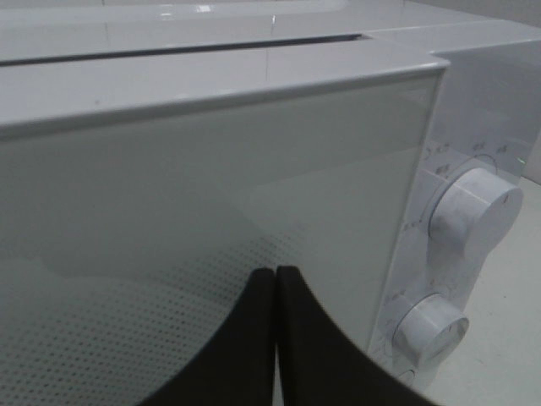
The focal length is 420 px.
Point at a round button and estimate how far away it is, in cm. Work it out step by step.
Position in the image: (474, 215)
Edge pixels: (454, 250), (496, 176)
Size in the image = sqrt((496 - 454)^2 + (250 - 176)^2) = 85 px
Real size: about 3.6 cm
Distance = focal length * real size / size in the image = 420 * 3.6 / 85 = 17.8 cm
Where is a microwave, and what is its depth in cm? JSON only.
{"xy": [243, 179], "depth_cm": 10.4}
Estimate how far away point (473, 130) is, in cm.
17.1
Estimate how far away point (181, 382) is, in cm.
6.8
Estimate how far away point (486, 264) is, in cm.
43.3
